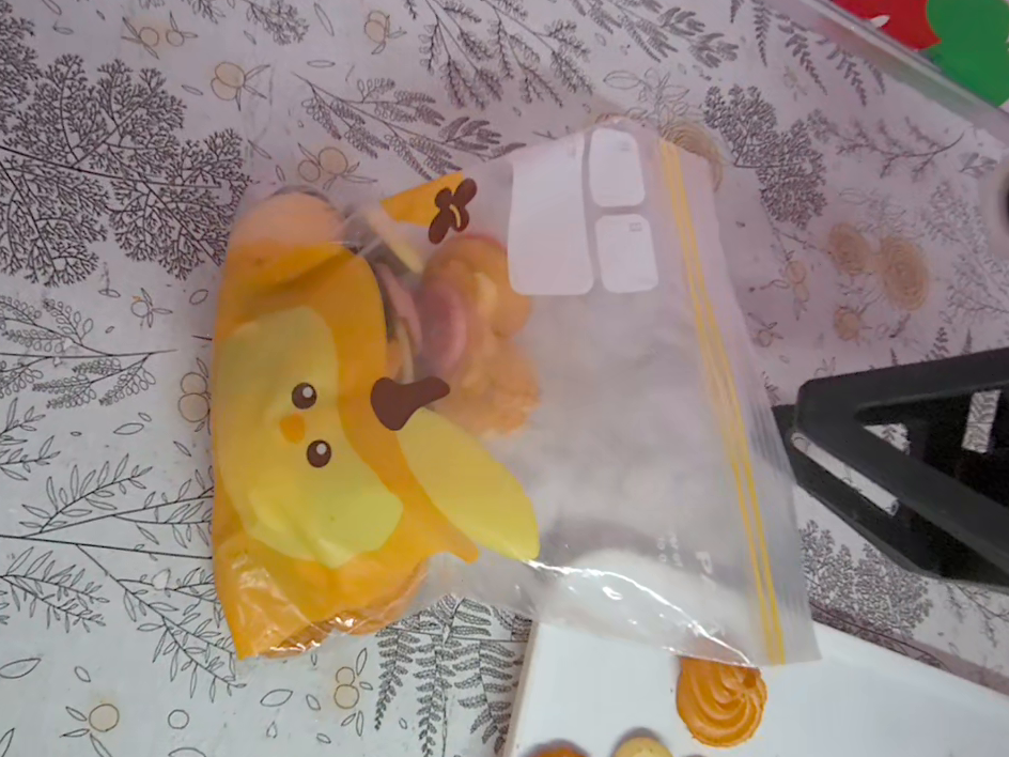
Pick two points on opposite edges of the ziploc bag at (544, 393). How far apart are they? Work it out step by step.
Actual size: about 17.9 cm
Endpoints: (211, 400), (761, 390)
Apparent size = sqrt((761 - 211)^2 + (400 - 390)^2) = 550 px
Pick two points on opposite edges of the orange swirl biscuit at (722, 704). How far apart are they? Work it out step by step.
Actual size: about 3.7 cm
Endpoints: (677, 698), (764, 711)
Apparent size = sqrt((764 - 677)^2 + (711 - 698)^2) = 88 px
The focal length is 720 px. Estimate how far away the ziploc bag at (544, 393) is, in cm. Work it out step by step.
Distance = focal length * actual size / apparent size = 720 * 17.9 / 550 = 23.4 cm
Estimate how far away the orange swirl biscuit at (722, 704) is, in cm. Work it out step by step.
Distance = focal length * actual size / apparent size = 720 * 3.7 / 88 = 30.3 cm
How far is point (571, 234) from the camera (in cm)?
23.9
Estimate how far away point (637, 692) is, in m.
0.290
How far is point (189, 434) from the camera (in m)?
0.248
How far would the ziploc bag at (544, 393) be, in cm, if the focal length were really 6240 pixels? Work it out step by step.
Distance = focal length * actual size / apparent size = 6240 * 17.9 / 550 = 203.1 cm
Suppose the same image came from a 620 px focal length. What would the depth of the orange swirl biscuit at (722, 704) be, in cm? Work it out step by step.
Distance = focal length * actual size / apparent size = 620 * 3.7 / 88 = 26.1 cm
